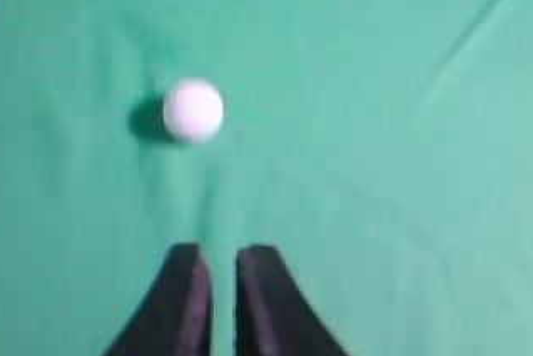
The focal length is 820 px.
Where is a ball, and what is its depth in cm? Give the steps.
Location: (194, 102)
Edges: (192, 79), (192, 142)
Size in the image = 142 − 79 = 63 px
True size ≈ 4.2 cm
Depth = focal length × true size ÷ size in the image = 820 × 4.2 ÷ 63 = 54.7 cm
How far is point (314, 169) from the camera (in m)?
0.555
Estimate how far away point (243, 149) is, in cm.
56.4
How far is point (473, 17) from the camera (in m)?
0.607
